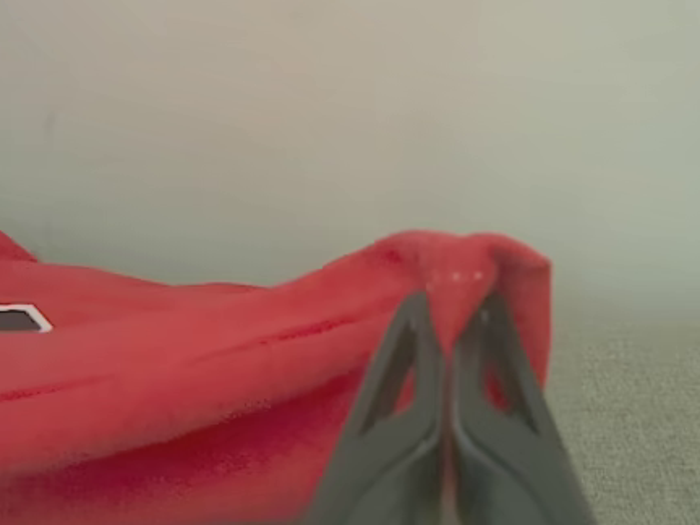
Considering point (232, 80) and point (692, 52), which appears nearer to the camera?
point (692, 52)

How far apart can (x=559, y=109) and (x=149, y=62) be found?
0.20 metres

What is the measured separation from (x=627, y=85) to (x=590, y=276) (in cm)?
11.2

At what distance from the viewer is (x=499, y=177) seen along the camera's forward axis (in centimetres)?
39.9

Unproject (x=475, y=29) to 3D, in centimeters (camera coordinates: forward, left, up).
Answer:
(36.1, -5.8, 10.7)

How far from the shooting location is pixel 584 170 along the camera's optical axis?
0.39 meters

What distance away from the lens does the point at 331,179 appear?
1.362 ft

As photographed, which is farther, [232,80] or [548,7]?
[232,80]

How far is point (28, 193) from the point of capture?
447mm

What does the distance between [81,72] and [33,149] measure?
0.06 m

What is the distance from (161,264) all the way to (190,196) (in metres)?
0.05

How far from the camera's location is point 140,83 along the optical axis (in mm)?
402

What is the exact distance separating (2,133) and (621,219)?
0.32 m

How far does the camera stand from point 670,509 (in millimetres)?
225

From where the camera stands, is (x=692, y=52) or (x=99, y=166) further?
(x=99, y=166)

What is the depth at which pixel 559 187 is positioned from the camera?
0.40m

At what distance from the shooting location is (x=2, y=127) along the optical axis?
0.43 m

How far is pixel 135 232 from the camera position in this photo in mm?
452

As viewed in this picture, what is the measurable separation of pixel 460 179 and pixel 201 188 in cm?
13.5

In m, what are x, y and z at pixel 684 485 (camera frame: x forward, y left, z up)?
(0.234, -0.105, -0.070)

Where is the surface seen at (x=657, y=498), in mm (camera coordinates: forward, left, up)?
(229, -94, -72)
